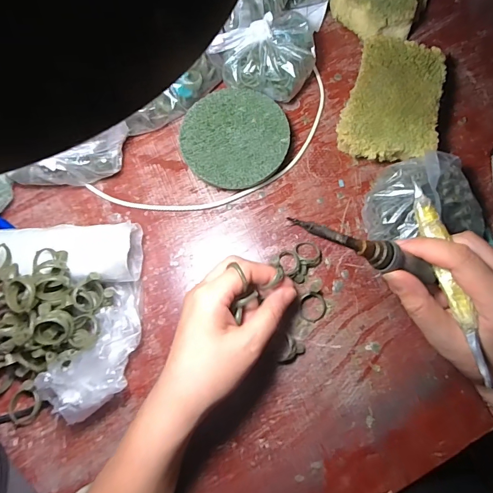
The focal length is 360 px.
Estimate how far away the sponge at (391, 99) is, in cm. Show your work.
Edges: (389, 37), (389, 162)
Actual span ≈ 13.5 cm
Apparent span = 162 − 37 = 125 px
Distance = focal length × actual span / apparent span = 360 × 13.5 / 125 = 38.9 cm
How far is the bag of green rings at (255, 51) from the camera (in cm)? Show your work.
Edges: (209, 52), (315, 52)
Actual span ≈ 11.3 cm
Apparent span = 315 − 209 = 106 px
Distance = focal length × actual span / apparent span = 360 × 11.3 / 106 = 38.4 cm
